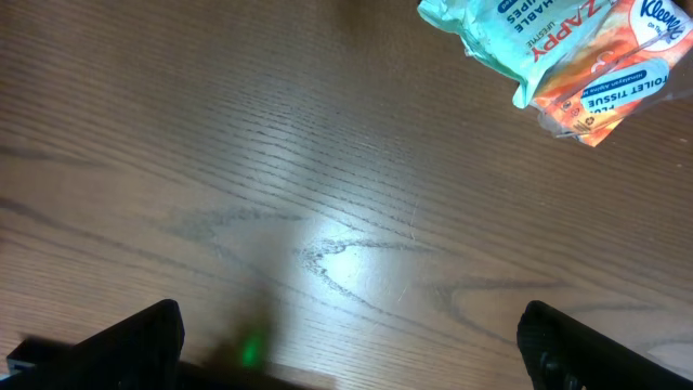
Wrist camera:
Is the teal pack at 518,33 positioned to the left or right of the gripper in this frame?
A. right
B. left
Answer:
A
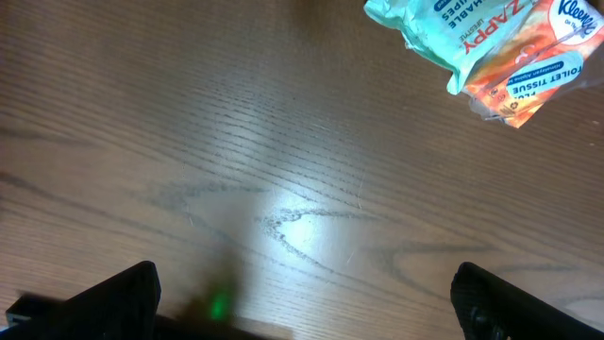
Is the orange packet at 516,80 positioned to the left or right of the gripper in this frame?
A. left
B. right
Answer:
B
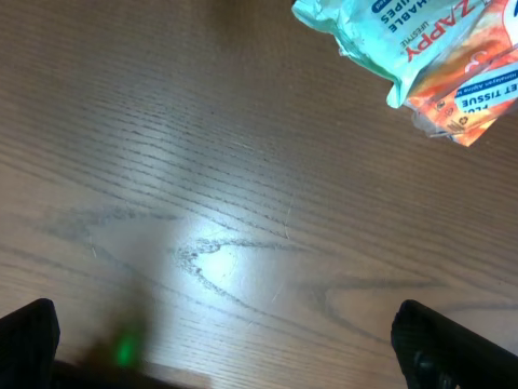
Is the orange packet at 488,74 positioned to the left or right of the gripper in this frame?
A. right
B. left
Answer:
A
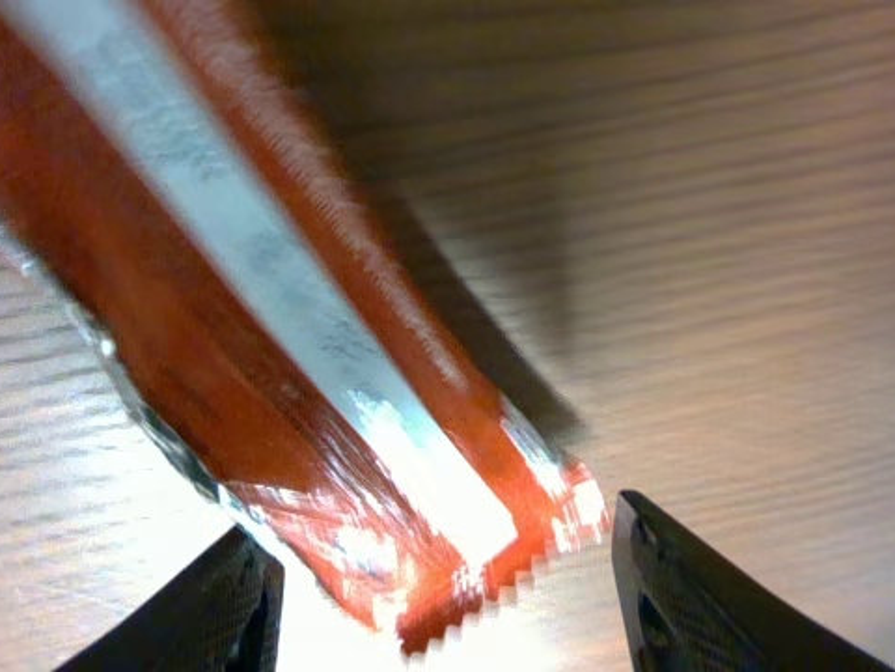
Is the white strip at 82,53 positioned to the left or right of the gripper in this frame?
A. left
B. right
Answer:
A
